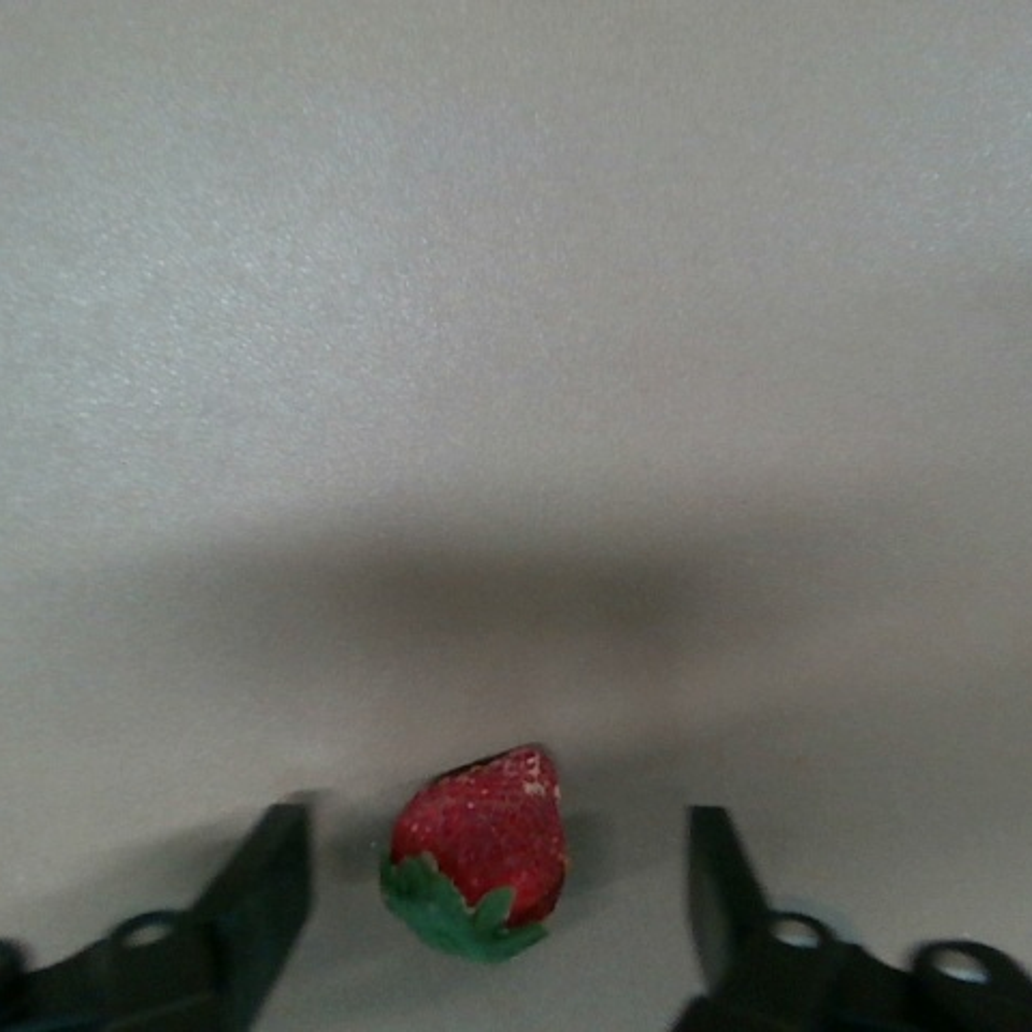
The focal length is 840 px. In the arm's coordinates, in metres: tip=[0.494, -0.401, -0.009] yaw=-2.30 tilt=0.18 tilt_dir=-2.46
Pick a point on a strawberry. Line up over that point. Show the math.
Strawberry: at (474, 869)
Going straight down, the gripper lands at: (498, 840)
Offset right in the picture ~ -0.007 m
Offset up in the picture ~ 0.007 m (as if seen from straight overhead; perspective puts the point's pixel below the landing spot)
Picture right, in the arm's axes = (cos(yaw), sin(yaw)) = (cos(-2.30), sin(-2.30)) = (-0.666, -0.746)
Picture up, in the arm's axes = (-sin(yaw), cos(yaw)) = (0.746, -0.666)
Move = offset right * picture right + offset up * picture up = -0.007 * (-0.666, -0.746) + 0.007 * (0.746, -0.666) = (0.010, 0.001) m
Goal = tip + move = (0.494, -0.401) + (0.010, 0.001) = (0.504, -0.400) m
Length of the move = sqrt(0.010**2 + 0.001**2) = 0.010 m
Lined up before the move (within 0.02 m)? 0.010 < 0.02, so yes
